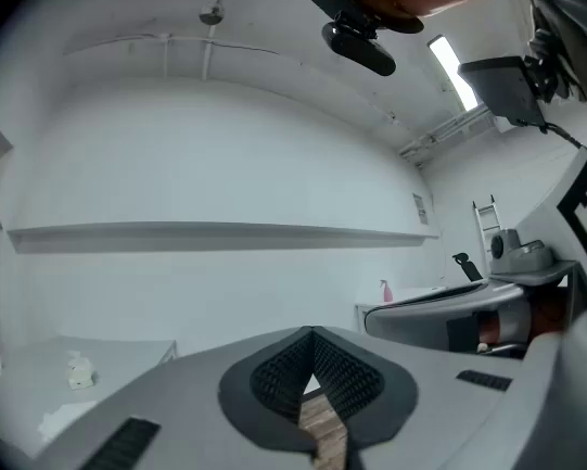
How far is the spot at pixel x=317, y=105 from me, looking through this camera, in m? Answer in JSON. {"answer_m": 1.74}
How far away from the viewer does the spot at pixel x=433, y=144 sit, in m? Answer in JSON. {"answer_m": 2.10}
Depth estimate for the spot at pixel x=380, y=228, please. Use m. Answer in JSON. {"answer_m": 1.67}
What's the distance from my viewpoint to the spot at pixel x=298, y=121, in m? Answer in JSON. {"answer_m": 1.60}
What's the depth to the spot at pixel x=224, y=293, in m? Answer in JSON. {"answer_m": 1.07}
